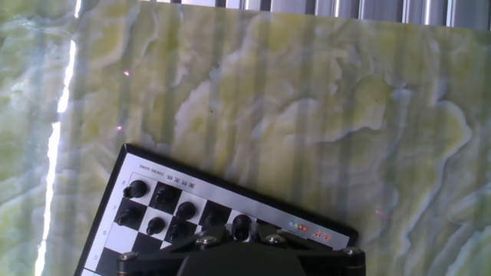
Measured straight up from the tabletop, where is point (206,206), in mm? Its height is 16mm.
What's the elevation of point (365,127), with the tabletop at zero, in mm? It's 0mm up.
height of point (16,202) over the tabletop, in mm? It's 0mm up.
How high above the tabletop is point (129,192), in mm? It's 27mm up.
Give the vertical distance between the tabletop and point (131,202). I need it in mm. Its height is 17mm.
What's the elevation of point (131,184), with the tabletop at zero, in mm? Its height is 20mm.
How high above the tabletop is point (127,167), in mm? Its height is 16mm.
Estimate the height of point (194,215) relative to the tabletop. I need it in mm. It's 16mm up.
